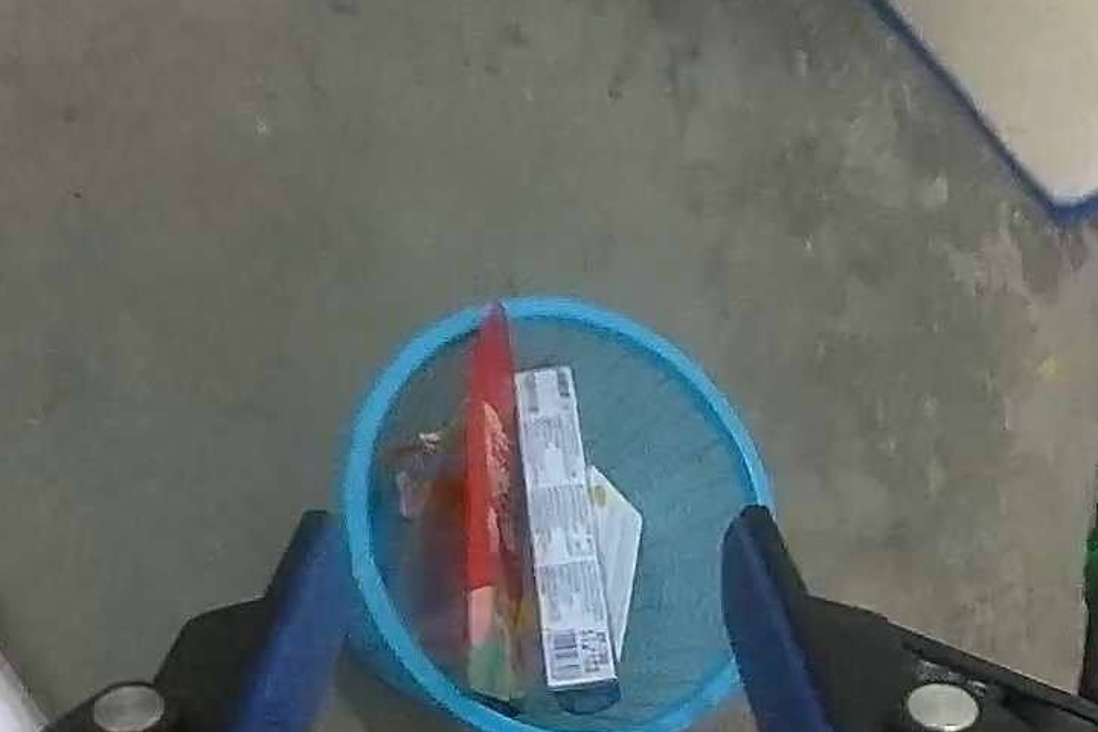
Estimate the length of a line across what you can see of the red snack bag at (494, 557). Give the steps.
Physical size ~ 21.0 cm
Edge pixels: (491, 307), (497, 703)
Apparent size = sqrt((497 - 491)**2 + (703 - 307)**2) = 396 px
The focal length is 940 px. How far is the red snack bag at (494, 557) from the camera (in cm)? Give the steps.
Distance from the camera = focal length * physical size / apparent size = 940 * 21.0 / 396 = 49.8 cm
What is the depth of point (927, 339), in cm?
98.7
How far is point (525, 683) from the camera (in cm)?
45.8
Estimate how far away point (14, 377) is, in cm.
58.8
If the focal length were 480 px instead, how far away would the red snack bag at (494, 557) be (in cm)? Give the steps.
Distance from the camera = focal length * physical size / apparent size = 480 * 21.0 / 396 = 25.5 cm
